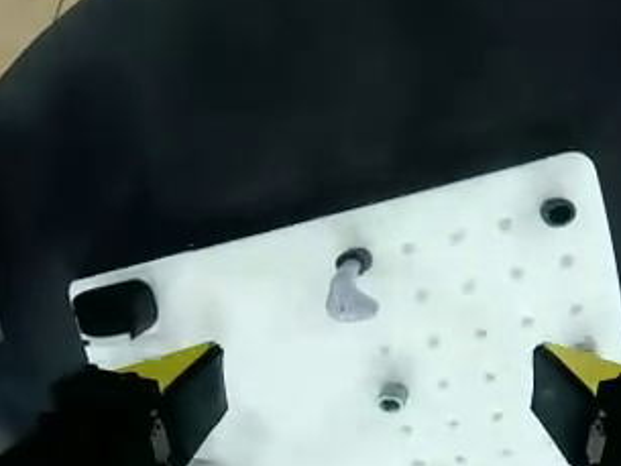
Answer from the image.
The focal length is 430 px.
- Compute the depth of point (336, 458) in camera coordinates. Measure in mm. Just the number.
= 188
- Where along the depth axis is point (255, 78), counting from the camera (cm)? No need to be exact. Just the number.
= 19
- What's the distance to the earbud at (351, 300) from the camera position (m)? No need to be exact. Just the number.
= 0.14
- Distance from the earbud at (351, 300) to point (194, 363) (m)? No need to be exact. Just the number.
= 0.06
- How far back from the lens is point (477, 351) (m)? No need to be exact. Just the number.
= 0.16
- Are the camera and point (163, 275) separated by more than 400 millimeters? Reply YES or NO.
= NO
